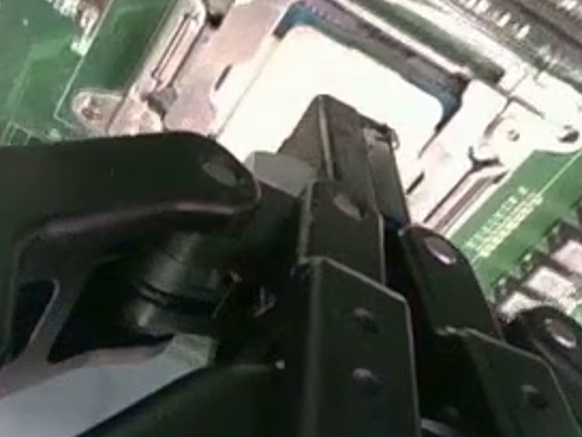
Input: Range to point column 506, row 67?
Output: 183mm
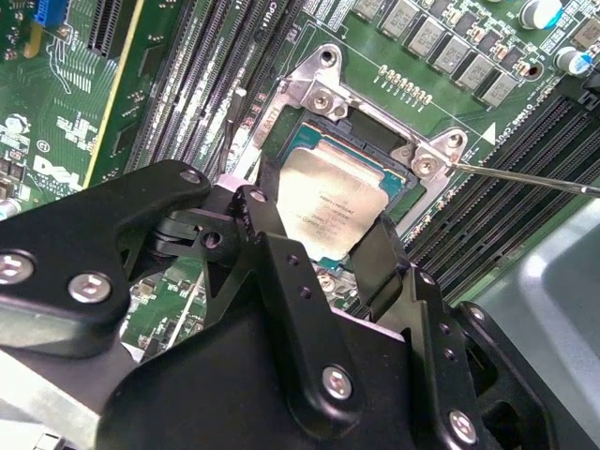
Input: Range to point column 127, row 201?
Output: 85mm
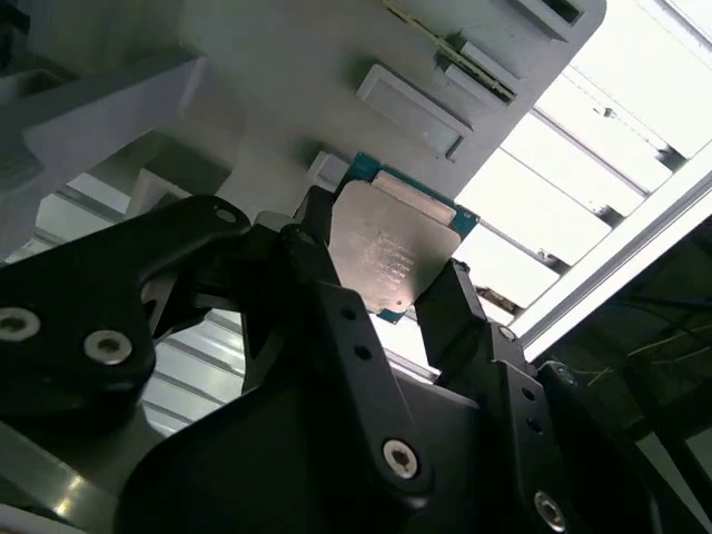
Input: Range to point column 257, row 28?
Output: 197mm
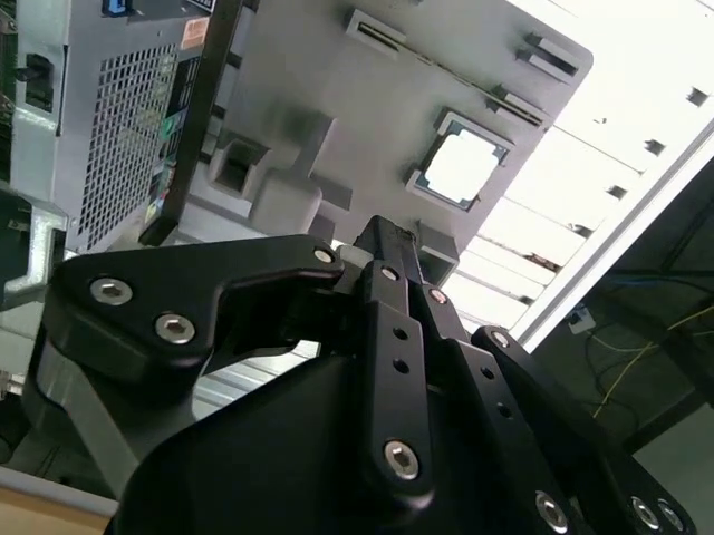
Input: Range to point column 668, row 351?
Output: 1384mm
